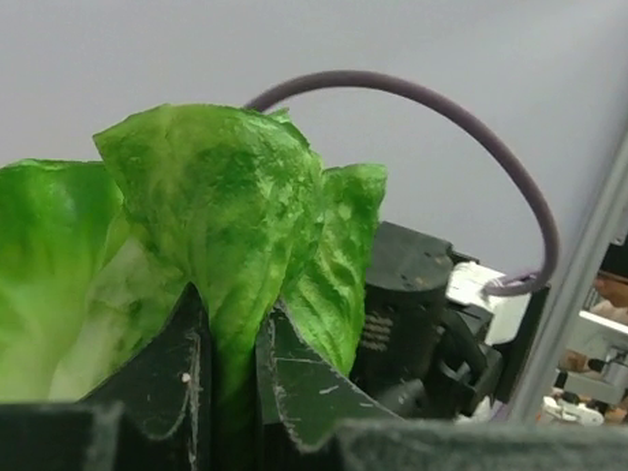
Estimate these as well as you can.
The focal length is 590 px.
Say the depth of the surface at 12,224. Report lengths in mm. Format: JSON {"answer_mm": 144}
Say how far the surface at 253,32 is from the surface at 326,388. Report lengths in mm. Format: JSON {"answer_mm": 733}
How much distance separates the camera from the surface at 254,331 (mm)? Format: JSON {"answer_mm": 105}
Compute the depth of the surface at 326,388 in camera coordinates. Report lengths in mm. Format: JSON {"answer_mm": 85}
